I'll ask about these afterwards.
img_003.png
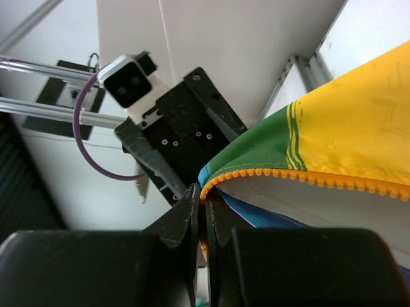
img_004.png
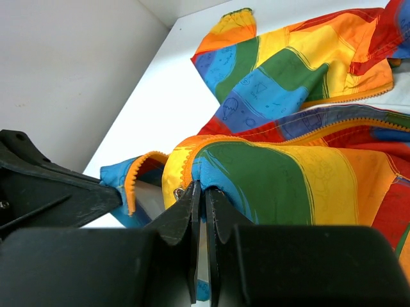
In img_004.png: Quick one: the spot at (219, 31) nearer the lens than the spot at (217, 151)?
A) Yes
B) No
B
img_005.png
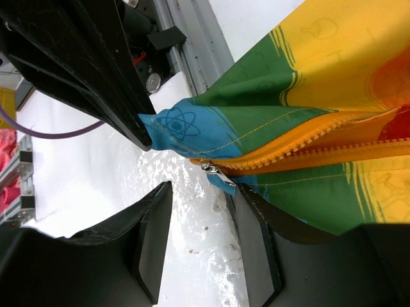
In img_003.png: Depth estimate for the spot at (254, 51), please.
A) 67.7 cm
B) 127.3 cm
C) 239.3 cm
A
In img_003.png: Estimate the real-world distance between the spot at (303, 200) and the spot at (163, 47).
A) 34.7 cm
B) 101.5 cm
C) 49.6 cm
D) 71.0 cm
D
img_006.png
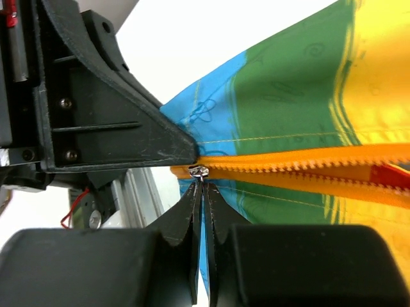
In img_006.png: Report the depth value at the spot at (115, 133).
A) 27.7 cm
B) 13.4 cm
B
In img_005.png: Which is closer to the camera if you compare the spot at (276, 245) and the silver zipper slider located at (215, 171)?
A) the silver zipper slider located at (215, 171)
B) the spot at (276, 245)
B
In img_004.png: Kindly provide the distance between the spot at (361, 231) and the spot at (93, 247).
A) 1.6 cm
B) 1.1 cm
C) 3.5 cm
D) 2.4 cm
C
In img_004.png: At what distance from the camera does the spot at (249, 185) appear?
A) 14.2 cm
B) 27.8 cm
A
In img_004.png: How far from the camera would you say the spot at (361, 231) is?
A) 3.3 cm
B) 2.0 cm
A
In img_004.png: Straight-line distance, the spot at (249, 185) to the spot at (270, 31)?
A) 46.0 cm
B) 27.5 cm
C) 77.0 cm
A
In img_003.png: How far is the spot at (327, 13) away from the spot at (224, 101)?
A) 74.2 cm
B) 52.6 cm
B
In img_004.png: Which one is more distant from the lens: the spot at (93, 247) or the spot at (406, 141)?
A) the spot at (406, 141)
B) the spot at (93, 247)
A
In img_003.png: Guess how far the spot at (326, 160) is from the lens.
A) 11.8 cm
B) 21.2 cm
A
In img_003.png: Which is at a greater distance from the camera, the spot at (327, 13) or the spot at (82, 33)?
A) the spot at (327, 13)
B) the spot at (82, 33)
B
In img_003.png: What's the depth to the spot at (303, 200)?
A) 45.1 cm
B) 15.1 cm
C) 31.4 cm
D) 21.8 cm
B
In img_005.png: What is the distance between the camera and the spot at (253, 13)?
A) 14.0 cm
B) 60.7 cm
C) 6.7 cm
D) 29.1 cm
D
